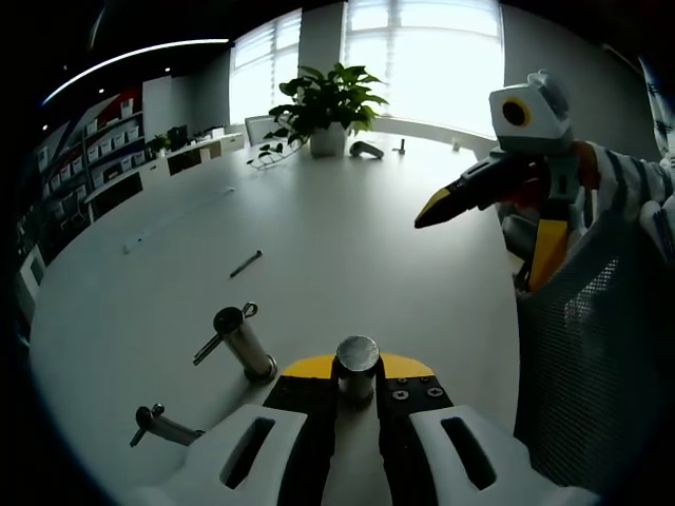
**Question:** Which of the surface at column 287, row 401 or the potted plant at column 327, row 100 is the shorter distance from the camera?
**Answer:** The surface at column 287, row 401

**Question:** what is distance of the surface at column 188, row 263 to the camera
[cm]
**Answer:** 24.1 centimetres

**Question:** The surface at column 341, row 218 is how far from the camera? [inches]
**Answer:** 13.5 inches

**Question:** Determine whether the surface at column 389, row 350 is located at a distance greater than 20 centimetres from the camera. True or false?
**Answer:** False

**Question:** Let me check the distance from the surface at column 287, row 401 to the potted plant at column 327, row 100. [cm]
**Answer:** 80.0 centimetres

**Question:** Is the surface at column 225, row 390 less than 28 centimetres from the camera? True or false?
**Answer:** True

